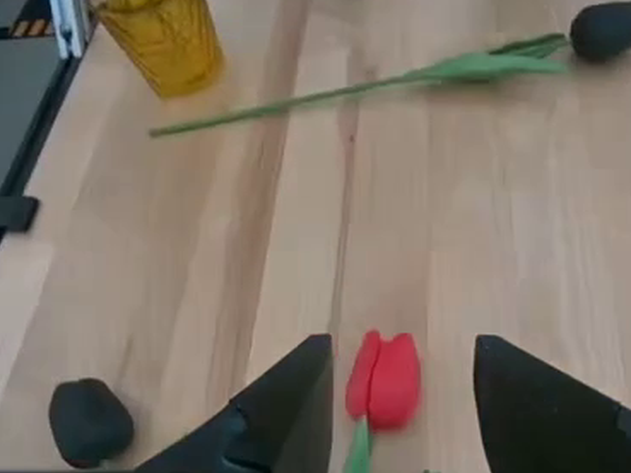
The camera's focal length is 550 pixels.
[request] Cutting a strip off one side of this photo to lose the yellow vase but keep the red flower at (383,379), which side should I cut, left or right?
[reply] Left.
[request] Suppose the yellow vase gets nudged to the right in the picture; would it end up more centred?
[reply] Yes.
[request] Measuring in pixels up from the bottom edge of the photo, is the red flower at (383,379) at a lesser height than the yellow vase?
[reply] Yes.
